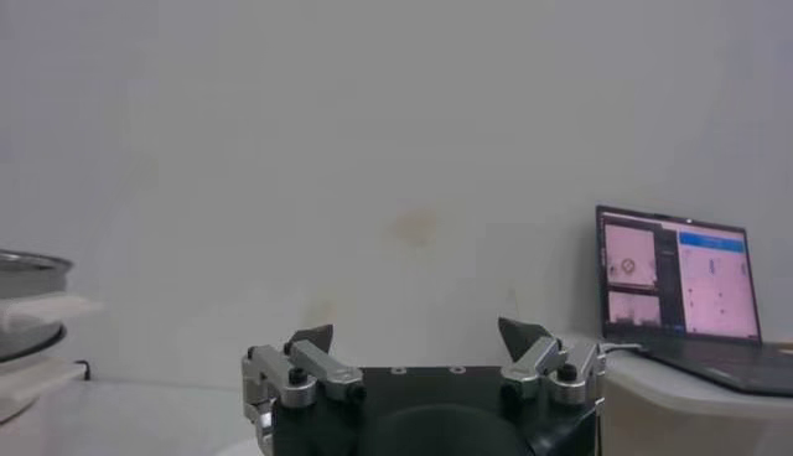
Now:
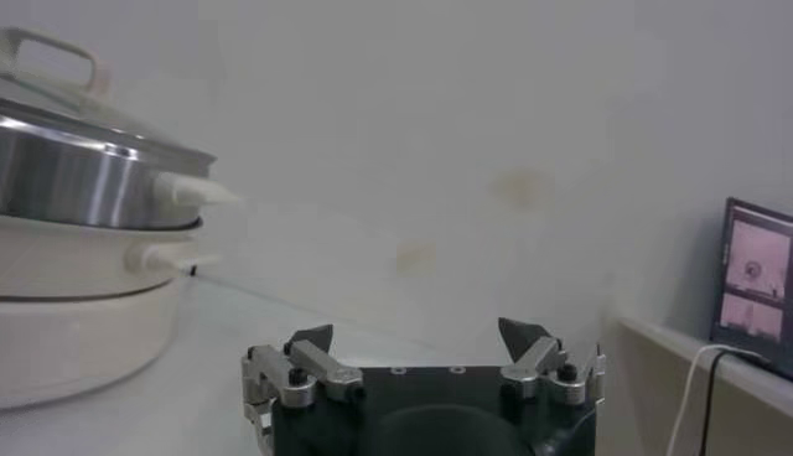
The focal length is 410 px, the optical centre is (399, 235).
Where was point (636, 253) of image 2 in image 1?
[530, 269]
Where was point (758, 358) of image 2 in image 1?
[639, 349]
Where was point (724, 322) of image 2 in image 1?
[613, 319]
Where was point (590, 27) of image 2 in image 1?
[448, 74]
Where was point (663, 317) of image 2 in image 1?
[566, 323]
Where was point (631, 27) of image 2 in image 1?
[483, 70]
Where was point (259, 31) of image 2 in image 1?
[128, 118]
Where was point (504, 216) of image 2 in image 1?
[403, 257]
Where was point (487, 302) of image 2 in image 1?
[403, 343]
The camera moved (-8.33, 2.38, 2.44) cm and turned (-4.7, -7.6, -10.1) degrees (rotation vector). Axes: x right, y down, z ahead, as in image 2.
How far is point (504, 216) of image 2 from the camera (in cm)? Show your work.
In image 1: (403, 257)
Lens distortion: small
Without the rotation = (403, 257) rotated by (4.7, 7.6, 10.1) degrees = (456, 229)
Shift in x = 456 − 504 = -48 px
Pixels from centre = 456 − 399 = 57 px
Depth = (focal length × move right − pixels from centre × move ahead) ÷ shift = (410 × (-8.33) − 57 × 2.44) ÷ (-48) = (-3415.3 − 139.08) ÷ (-48) = -3554.38 ÷ (-48) = 74.0 cm
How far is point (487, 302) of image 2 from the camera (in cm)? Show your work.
In image 1: (403, 343)
Lens distortion: small
Without the rotation = (403, 343) rotated by (4.7, 7.6, 10.1) degrees = (441, 312)
Shift in x = 441 − 487 = -46 px
Pixels from centre = 441 − 399 = 42 px
Depth = (focal length × move right − pixels from centre × move ahead) ÷ shift = (410 × (-8.33) − 42 × 2.44) ÷ (-46) = (-3415.3 − 102.48) ÷ (-46) = -3517.78 ÷ (-46) = 76.5 cm
